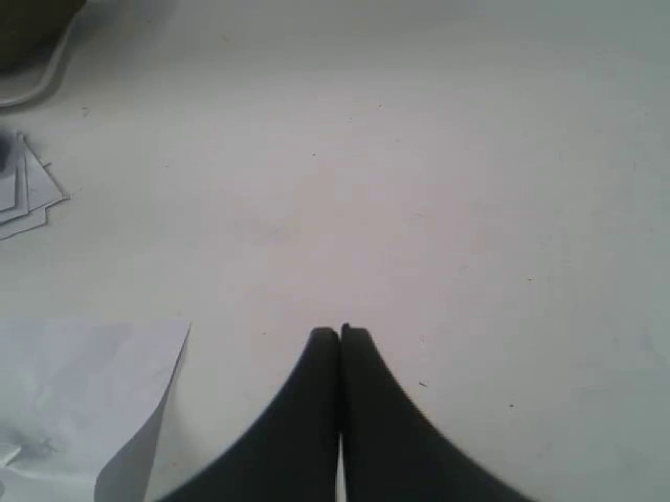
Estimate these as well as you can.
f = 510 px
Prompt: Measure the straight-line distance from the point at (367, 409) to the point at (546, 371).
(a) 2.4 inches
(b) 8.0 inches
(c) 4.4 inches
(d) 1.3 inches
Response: (b)

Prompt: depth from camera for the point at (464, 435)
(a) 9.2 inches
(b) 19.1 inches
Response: (a)

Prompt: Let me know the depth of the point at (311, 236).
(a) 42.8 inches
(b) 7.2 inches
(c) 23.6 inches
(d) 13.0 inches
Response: (d)

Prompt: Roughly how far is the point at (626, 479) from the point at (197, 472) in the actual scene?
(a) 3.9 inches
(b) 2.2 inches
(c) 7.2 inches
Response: (c)

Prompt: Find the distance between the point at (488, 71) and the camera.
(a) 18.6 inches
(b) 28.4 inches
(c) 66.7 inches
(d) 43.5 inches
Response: (a)

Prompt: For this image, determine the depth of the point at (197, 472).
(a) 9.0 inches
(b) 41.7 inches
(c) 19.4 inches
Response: (a)

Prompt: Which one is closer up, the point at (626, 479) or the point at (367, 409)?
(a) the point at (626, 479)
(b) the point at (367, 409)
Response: (b)

